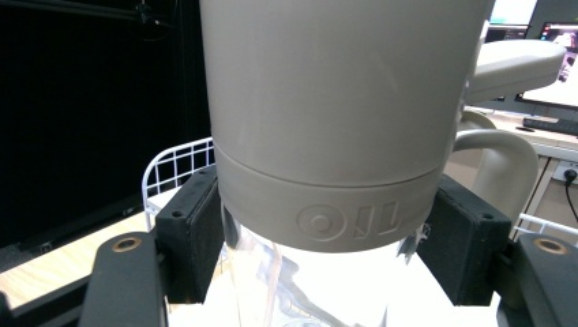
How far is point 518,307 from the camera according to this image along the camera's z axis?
6.5 centimetres

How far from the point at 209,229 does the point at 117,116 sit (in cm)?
143.4

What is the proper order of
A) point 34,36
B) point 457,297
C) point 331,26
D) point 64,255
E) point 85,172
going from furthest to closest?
point 85,172 > point 34,36 > point 64,255 > point 457,297 > point 331,26

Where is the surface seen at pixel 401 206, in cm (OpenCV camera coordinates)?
(2.3, 0.9, 6.1)

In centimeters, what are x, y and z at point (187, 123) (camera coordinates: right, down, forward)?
(-51.1, -20.3, 149.8)

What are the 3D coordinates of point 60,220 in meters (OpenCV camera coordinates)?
(-0.935, 0.233, 1.207)

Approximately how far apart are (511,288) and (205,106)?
5.114ft

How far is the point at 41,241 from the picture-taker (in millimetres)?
1208

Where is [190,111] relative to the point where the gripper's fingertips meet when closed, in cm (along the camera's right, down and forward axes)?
(-50.0, -26.8, 136.6)

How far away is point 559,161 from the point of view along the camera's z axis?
1.180 meters

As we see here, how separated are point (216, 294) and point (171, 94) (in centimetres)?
126.3

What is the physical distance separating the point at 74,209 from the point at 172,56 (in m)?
0.808

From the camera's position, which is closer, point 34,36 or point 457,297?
point 457,297

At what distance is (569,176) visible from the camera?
3.809 feet

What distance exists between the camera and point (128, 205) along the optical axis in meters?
1.461

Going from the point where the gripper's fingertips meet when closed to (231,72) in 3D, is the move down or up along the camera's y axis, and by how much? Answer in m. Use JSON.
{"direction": "up", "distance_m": 0.023}

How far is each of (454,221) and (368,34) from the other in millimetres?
58

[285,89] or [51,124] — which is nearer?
[285,89]

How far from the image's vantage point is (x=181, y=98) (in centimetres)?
146.3

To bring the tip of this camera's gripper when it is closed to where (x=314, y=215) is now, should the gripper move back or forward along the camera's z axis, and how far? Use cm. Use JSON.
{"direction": "back", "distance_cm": 5.3}

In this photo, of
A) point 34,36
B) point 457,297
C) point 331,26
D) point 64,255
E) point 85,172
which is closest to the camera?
point 331,26

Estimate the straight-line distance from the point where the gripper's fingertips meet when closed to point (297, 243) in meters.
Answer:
0.051

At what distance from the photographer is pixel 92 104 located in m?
1.198

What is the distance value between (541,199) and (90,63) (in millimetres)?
1937

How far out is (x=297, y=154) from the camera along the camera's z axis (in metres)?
0.054

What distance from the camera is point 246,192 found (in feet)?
0.208

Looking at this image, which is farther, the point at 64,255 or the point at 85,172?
the point at 85,172
